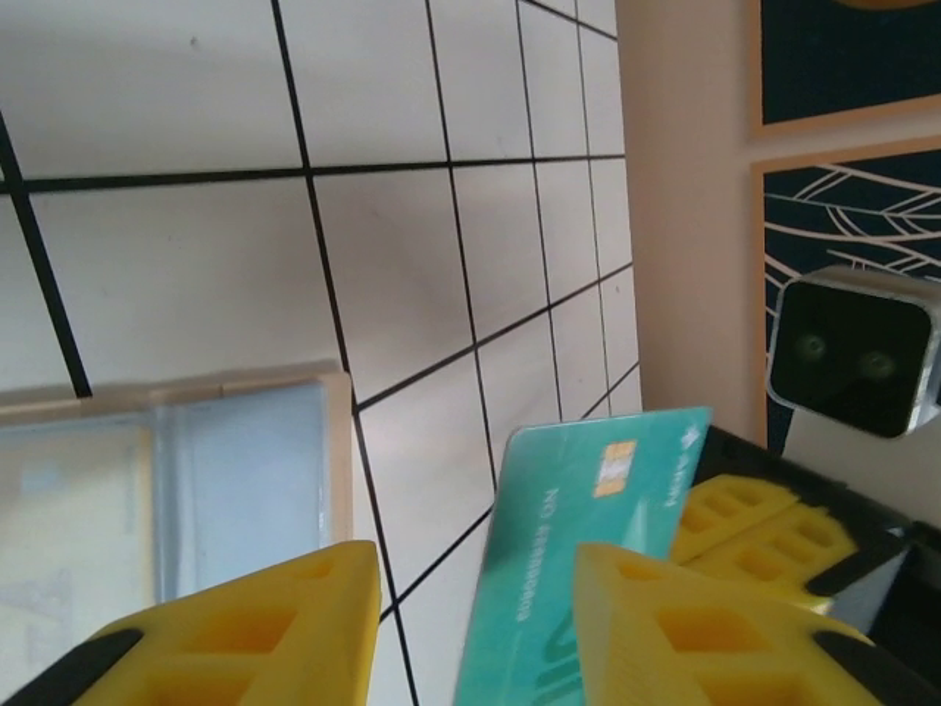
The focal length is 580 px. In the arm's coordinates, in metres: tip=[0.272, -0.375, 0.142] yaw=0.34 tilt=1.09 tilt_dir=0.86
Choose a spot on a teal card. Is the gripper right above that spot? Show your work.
Teal card: pixel (599, 478)
Spot straight below the gripper: (95, 482)
Gap right in the picture ≈ 0.022 m
Gap up in the picture ≈ 0.011 m
Picture right, in the arm's axes = (cos(yaw), sin(yaw)) = (cos(0.34), sin(0.34)) = (0.943, 0.333)
Picture up, in the arm's axes = (-sin(yaw), cos(yaw)) = (-0.333, 0.943)
Move = gap right × picture right + gap up × picture up = 0.022 × (0.943, 0.333) + 0.011 × (-0.333, 0.943) = (0.017, 0.018) m
Target = tip + move = (0.272, -0.375) + (0.017, 0.018) = (0.289, -0.357) m
Length of the move = √(0.017² + 0.018²) = 0.025 m
Lined up (within 0.02 m)? 0.025 ≥ 0.02, so no
